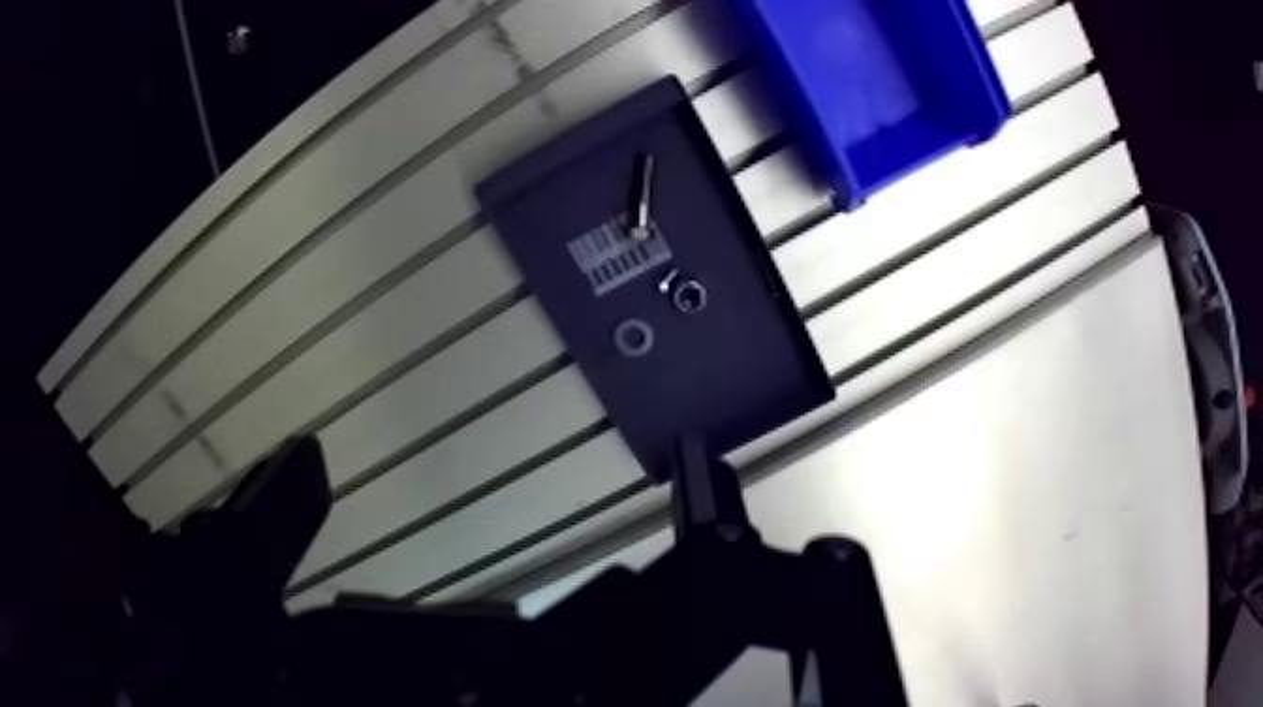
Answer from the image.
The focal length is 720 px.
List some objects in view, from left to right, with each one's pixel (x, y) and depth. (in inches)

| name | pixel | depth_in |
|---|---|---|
| metal bolt | [237, 42] | 48.8 |
| metal bolt | [639, 230] | 15.4 |
| blue plastic bin | [871, 93] | 14.9 |

